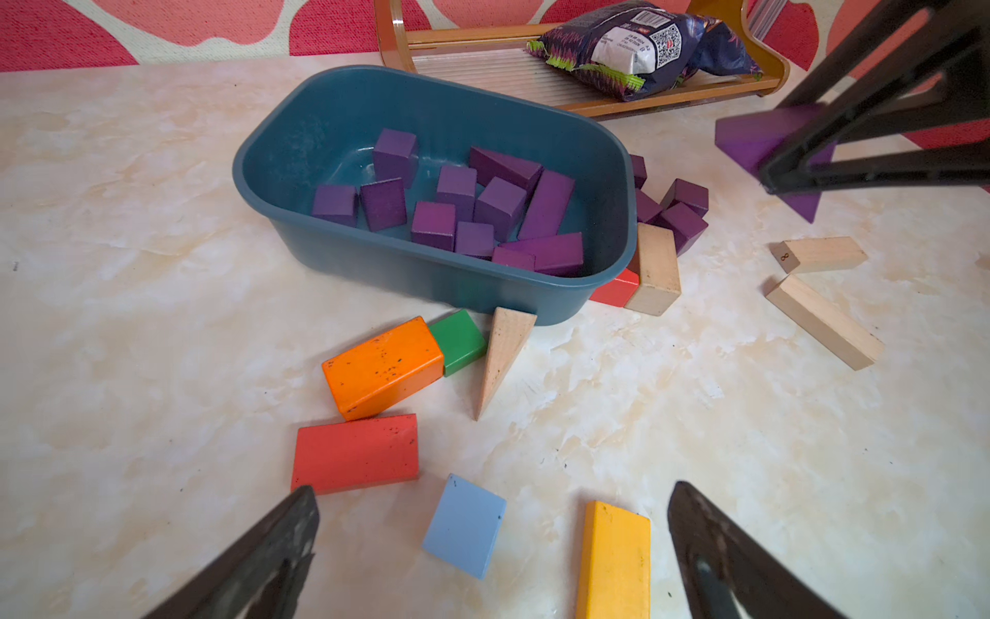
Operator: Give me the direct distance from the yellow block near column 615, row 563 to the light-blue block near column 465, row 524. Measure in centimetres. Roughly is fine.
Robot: Approximately 8 centimetres.
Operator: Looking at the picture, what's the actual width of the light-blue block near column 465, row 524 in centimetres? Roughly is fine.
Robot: About 3 centimetres, judging by the image.
